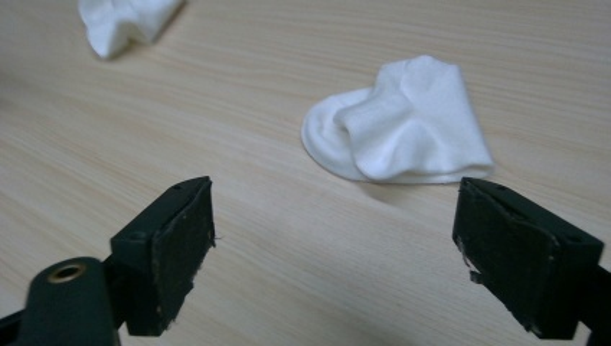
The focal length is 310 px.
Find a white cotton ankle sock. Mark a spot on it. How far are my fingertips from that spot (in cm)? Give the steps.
Where the fingertips would meet: at (329, 196), depth ~ 11.2 cm
White cotton ankle sock: at (391, 133), depth ~ 16.8 cm
Forward = object depth - fingertip depth = 16.8 - 11.2 = 5.6 cm
Right of the fingertips ~ 3.8 cm
Down from the fingertips ~ -3.0 cm
Total distance = sqrt(forward**2 + right**2 + down**2) = sqrt(5.6**2 + 3.8**2 + (-3.0)**2) = 7.4 cm
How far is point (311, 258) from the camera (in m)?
0.15
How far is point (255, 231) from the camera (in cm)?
16.4
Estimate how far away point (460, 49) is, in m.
0.24
